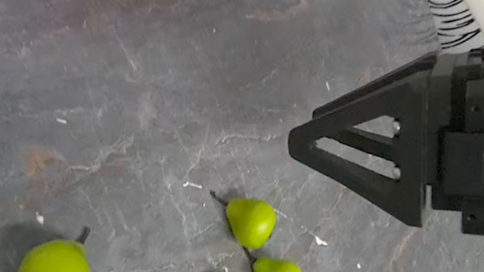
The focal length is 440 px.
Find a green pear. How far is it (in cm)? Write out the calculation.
Pixel: (253, 217)
Edge pixels: (251, 199), (251, 248)
Span in the image = 248 - 199 = 49 px
Real span ≈ 3.1 cm
Distance from the camera = focal length · real span / span in the image = 440 · 3.1 / 49 = 27.8 cm
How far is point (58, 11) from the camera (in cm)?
25.8
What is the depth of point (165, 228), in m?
0.27
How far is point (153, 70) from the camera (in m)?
0.29
